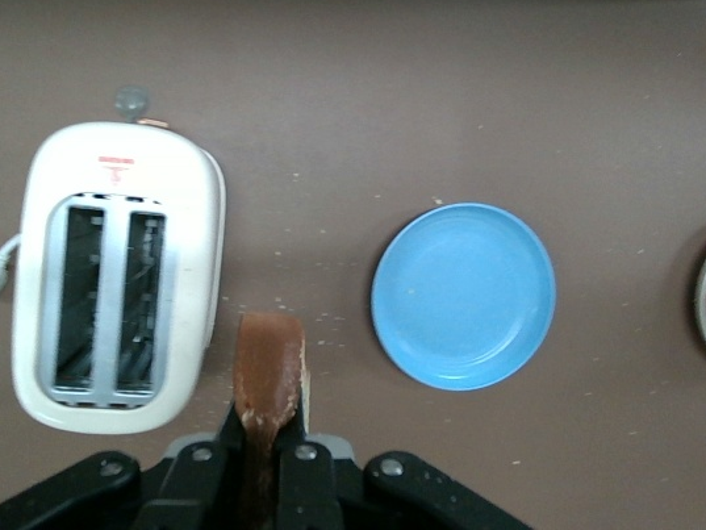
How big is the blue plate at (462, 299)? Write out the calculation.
Actual size ~ 19.7 cm
Opposite edges: (463, 204), (463, 389)
Size in the image = 389 - 204 = 185 px
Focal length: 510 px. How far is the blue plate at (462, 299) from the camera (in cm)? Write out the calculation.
Distance from the camera = focal length * actual size / size in the image = 510 * 19.7 / 185 = 54.3 cm
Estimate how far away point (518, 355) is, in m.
0.545
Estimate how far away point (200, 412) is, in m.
0.529
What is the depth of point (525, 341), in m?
0.547
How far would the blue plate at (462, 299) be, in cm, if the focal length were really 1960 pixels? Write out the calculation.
Distance from the camera = focal length * actual size / size in the image = 1960 * 19.7 / 185 = 208.7 cm
